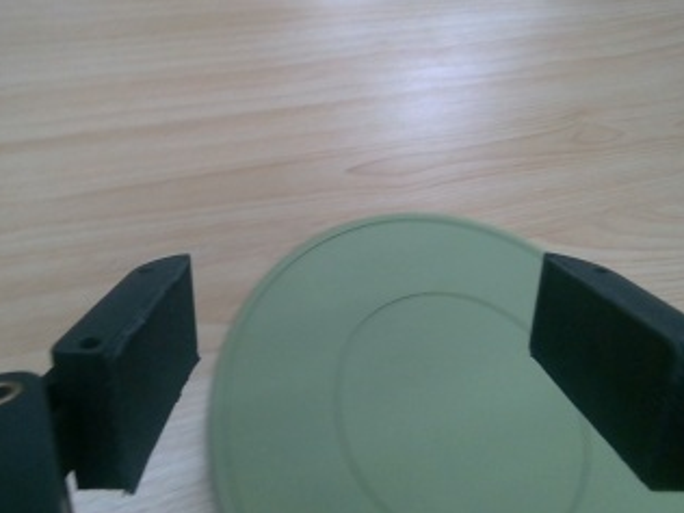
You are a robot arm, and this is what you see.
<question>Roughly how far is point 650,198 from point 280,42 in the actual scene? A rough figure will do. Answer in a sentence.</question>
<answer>The segment joining point 650,198 and point 280,42 has a length of 0.21 m.</answer>
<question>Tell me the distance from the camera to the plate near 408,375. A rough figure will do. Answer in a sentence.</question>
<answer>Seen from the camera, the plate near 408,375 lies at a depth of 0.17 m.</answer>
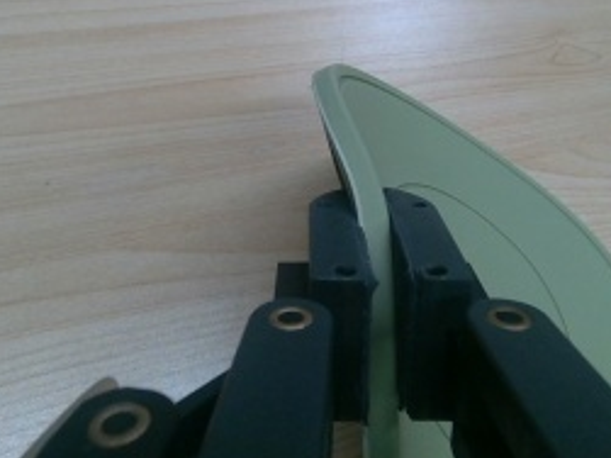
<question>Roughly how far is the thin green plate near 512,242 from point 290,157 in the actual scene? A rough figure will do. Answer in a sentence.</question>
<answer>The segment joining the thin green plate near 512,242 and point 290,157 has a length of 0.09 m.</answer>
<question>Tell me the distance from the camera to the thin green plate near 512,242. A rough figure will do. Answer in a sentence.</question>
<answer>Seen from the camera, the thin green plate near 512,242 lies at a depth of 0.19 m.</answer>
